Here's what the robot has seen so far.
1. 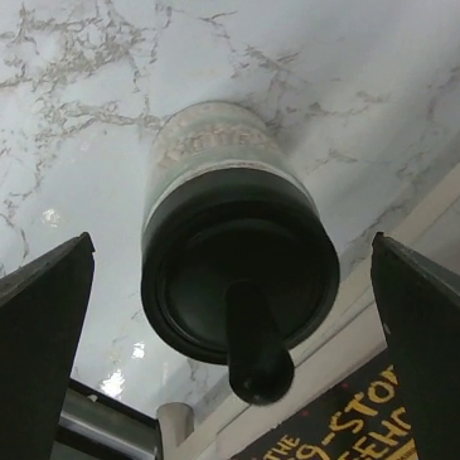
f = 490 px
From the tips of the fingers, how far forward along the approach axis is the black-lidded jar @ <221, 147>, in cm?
About 4.4 cm
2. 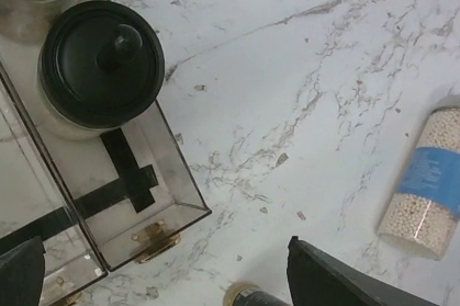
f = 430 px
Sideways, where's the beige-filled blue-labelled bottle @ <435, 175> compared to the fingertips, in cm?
Right: 24.4 cm
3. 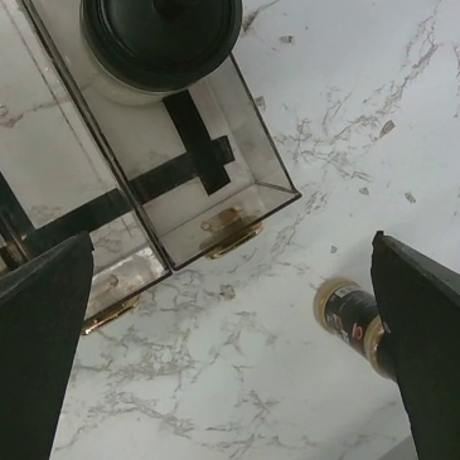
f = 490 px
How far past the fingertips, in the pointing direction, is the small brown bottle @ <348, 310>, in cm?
About 6.0 cm
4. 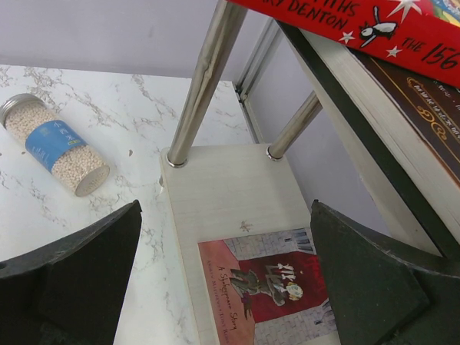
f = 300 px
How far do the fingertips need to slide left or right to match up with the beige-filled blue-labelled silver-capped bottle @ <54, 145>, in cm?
Left: 21.5 cm
